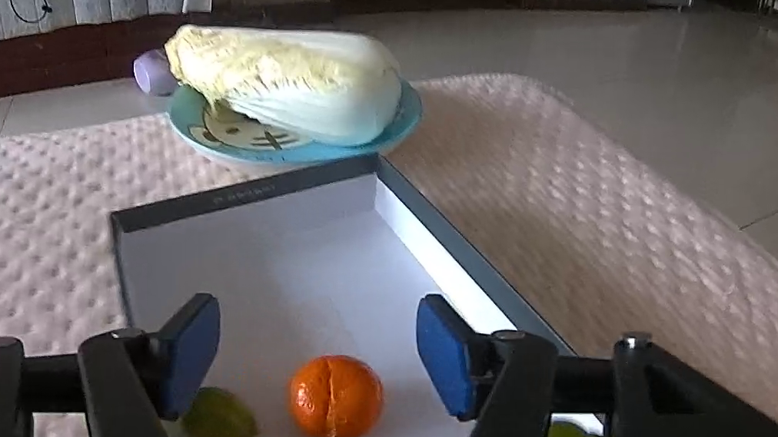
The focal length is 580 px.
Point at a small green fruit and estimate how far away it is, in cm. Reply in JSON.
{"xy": [220, 416], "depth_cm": 22.5}
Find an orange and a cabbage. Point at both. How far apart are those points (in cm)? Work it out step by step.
Orange: pixel (336, 397), depth ≈ 22.6 cm
Cabbage: pixel (289, 79), depth ≈ 42.2 cm
Difference across the image ≈ 16.5 cm
Depth difference = 42.2 - 22.6 = 19.6 cm
Straight-line distance = √(difference across the image² + depth difference²) = √(16.5² + 19.6²) = 25.6 cm
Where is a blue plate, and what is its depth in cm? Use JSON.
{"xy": [401, 129], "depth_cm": 43.1}
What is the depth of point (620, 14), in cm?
265.1
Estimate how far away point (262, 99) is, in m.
0.434
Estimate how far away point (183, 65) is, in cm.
47.4
